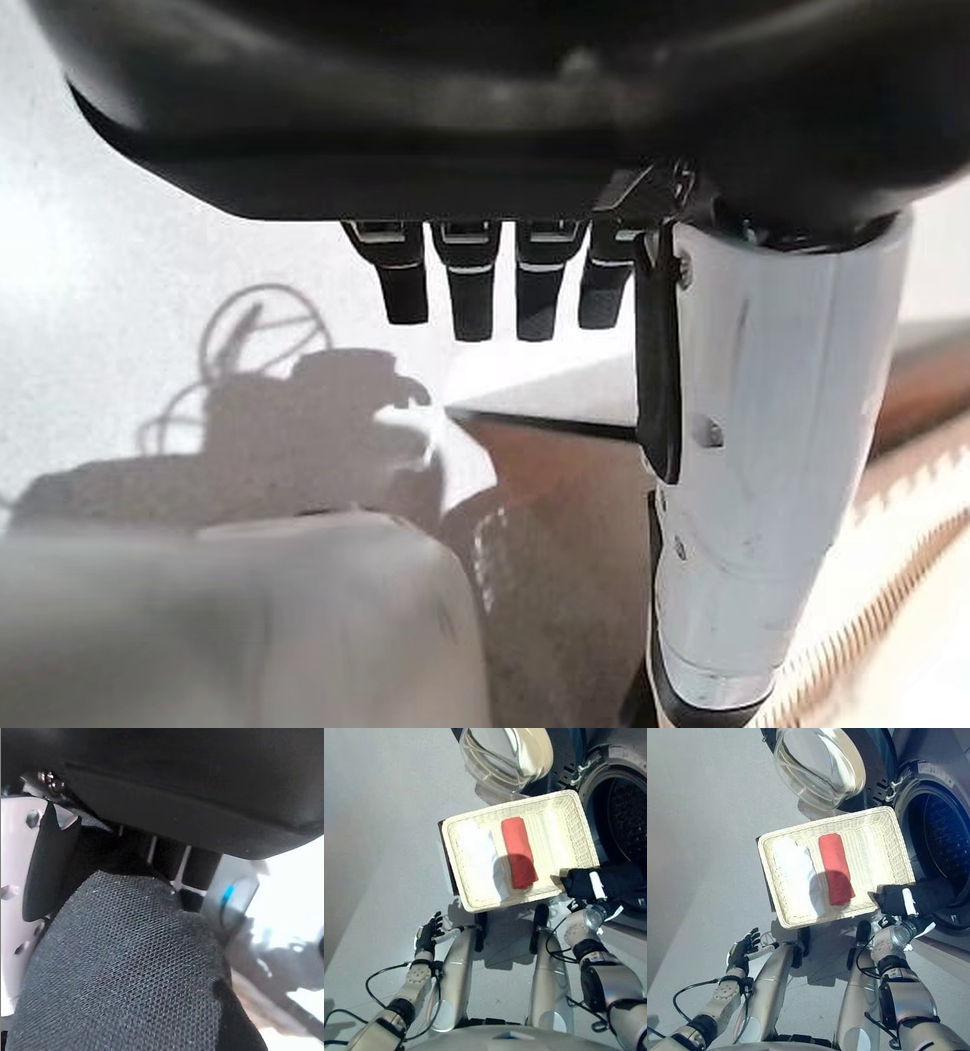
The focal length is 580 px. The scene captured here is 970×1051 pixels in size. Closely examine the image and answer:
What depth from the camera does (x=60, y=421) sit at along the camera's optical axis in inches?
17.58

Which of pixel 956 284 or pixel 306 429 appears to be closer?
pixel 306 429

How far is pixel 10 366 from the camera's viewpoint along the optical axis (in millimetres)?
444

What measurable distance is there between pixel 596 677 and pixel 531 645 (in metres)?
0.072

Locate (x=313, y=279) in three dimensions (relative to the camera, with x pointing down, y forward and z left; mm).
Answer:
(-73, 521, 149)

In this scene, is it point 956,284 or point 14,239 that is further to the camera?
point 956,284

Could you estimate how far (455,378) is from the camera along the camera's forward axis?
1.769ft

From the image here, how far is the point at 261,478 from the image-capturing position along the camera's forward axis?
1.568 ft

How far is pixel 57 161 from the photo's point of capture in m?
0.480

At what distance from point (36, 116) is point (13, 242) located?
0.106 metres

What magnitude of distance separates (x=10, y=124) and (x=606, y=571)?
0.621 metres

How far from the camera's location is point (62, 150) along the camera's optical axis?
0.482m

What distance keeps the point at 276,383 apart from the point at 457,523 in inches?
7.72

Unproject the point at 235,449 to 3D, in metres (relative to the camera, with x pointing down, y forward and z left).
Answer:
(0.068, 0.476, 0.200)

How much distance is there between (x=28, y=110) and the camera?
0.480 m

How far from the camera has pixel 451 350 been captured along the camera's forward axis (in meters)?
0.542

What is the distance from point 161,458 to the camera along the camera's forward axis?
46.1 centimetres

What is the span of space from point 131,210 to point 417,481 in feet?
1.052

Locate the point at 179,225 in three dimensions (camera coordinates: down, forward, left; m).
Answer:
(-0.114, 0.498, 0.252)

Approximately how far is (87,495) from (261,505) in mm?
120
